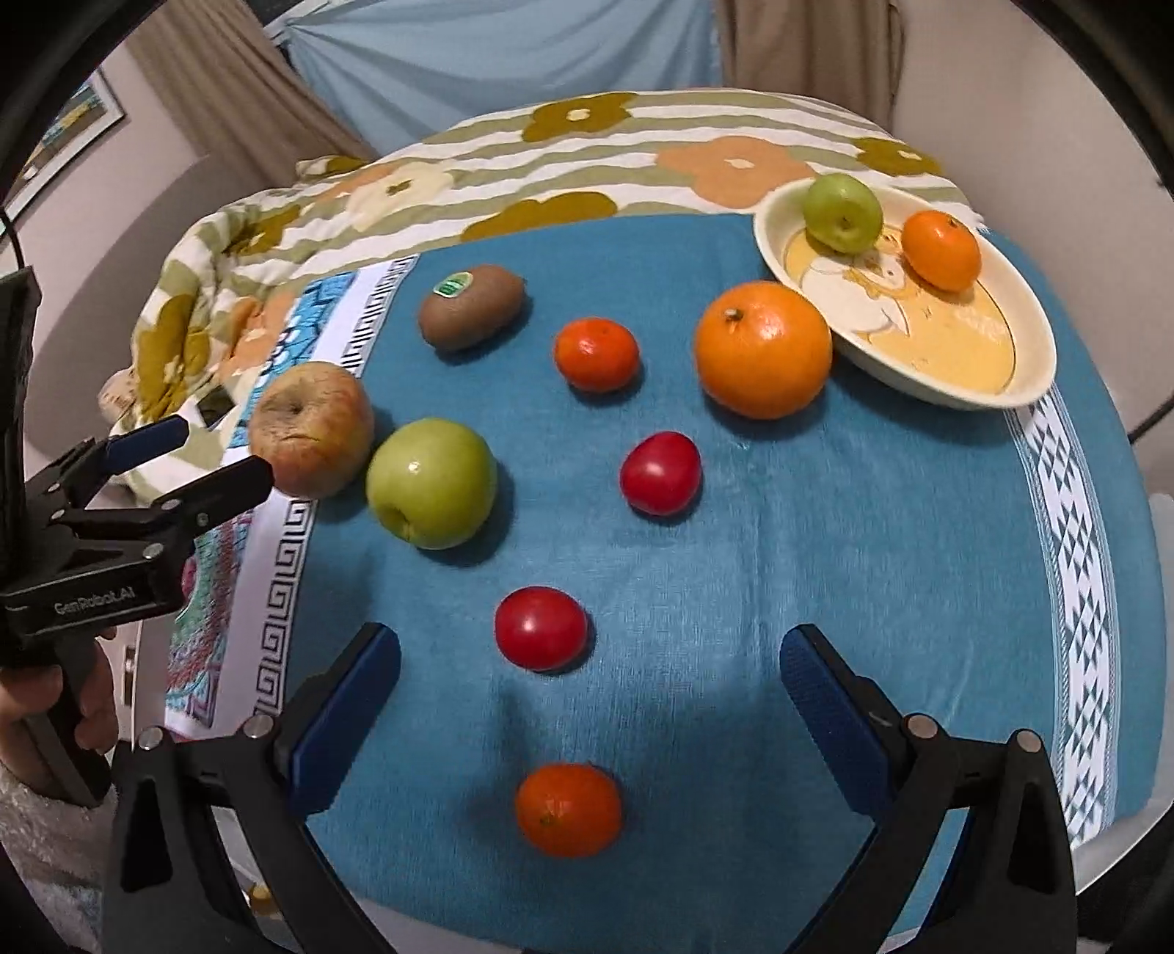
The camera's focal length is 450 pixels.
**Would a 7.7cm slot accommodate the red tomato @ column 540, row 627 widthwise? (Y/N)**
Y.

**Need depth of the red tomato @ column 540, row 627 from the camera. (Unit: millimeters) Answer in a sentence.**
The red tomato @ column 540, row 627 lies at roughly 150mm from the camera.

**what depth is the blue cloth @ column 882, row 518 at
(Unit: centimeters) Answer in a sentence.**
The depth of the blue cloth @ column 882, row 518 is 16.3cm.

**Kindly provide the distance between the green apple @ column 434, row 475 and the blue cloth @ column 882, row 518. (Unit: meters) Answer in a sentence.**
The distance of the green apple @ column 434, row 475 from the blue cloth @ column 882, row 518 is about 0.184m.

